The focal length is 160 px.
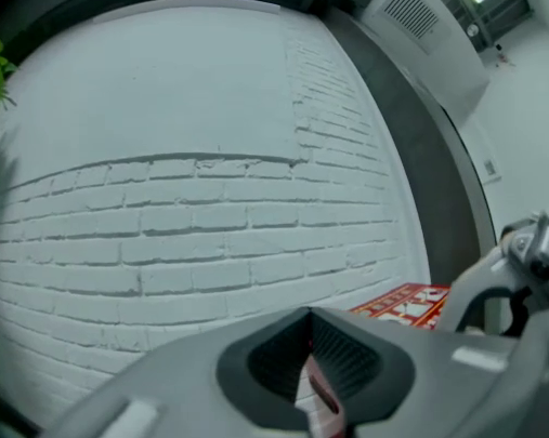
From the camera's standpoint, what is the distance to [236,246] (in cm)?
35.6

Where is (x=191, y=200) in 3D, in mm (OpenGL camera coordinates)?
(-189, 42, -359)

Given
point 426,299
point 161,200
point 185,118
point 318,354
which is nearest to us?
point 318,354

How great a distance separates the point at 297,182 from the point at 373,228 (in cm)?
27.9

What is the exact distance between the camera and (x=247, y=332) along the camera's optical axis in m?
0.068

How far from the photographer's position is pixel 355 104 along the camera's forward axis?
62.0 cm

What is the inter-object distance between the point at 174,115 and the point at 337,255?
0.602m

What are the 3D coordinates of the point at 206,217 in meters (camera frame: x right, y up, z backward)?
(-0.151, 0.003, -0.357)

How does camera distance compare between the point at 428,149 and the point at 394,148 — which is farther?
the point at 394,148

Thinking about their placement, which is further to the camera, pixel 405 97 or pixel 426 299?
pixel 405 97

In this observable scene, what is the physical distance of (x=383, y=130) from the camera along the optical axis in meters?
0.584

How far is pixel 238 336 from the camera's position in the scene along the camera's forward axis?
0.064 m

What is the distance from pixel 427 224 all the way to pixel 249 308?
639mm

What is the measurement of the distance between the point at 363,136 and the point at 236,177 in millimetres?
527

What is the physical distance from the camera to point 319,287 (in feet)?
1.210

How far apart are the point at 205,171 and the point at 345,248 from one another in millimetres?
413

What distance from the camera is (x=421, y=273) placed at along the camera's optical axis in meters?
0.431

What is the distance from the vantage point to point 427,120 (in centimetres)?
39.7

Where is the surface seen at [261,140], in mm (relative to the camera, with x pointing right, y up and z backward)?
(-40, 220, -437)

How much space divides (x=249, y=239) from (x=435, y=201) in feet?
2.033

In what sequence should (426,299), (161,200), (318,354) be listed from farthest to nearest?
(161,200)
(426,299)
(318,354)

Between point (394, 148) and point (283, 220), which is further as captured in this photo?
point (394, 148)

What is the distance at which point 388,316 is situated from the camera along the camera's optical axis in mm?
227
